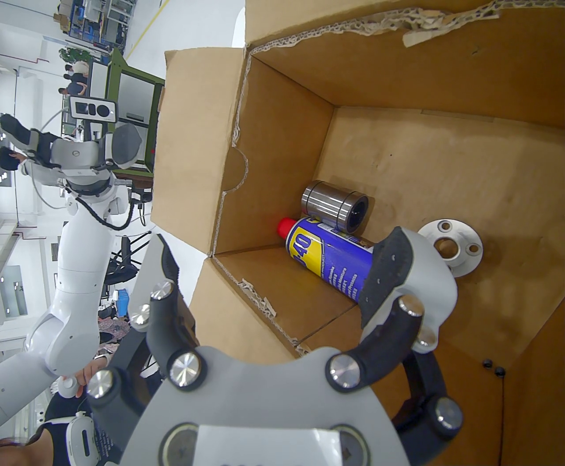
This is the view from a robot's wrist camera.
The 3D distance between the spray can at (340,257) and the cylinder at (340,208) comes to 57 millimeters.
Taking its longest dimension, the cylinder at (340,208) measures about 83 millimeters.
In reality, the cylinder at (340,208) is 48 millimeters wide.
